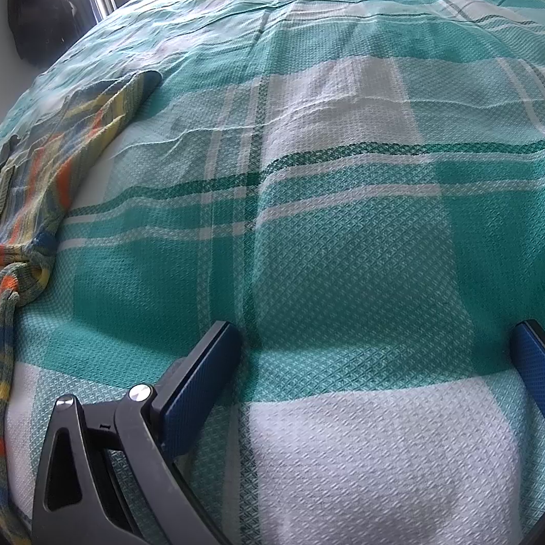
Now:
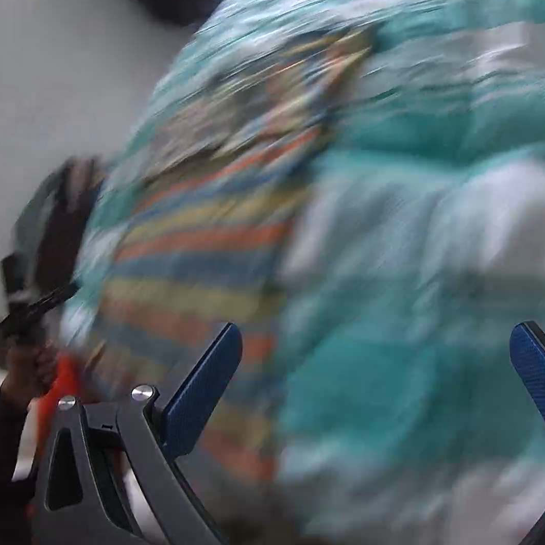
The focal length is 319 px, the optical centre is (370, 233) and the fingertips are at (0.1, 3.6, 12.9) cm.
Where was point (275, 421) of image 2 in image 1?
out of view
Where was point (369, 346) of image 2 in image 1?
out of view
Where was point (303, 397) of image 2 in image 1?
out of view
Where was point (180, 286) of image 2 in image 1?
out of view
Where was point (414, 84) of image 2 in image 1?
[169, 175]
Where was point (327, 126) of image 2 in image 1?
[44, 258]
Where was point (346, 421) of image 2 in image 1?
out of view
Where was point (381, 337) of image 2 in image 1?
out of view
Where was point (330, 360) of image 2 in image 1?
out of view
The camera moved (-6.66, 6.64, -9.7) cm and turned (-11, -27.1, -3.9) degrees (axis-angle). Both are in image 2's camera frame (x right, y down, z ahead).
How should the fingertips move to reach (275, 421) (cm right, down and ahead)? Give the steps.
Match in image 1: out of view, so can't triangulate
Depth by eye ~ 16.3 cm
Right of the camera ~ -5.8 cm
Down from the camera ~ 11.4 cm
Offset = (right, down, depth) - fingertips = (-5.8, 11.4, 16.3) - (0.1, 3.6, 12.9) = (-5.9, 7.8, 3.4) cm
Between the fingers? no
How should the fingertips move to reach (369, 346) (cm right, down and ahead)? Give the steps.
Match in image 1: out of view, so can't triangulate
Depth by eye ~ 16.1 cm
Right of the camera ~ -0.1 cm
Down from the camera ~ 6.0 cm
Offset = (right, down, depth) - fingertips = (-0.1, 6.0, 16.1) - (0.1, 3.6, 12.9) = (-0.2, 2.4, 3.2) cm
Between the fingers? no
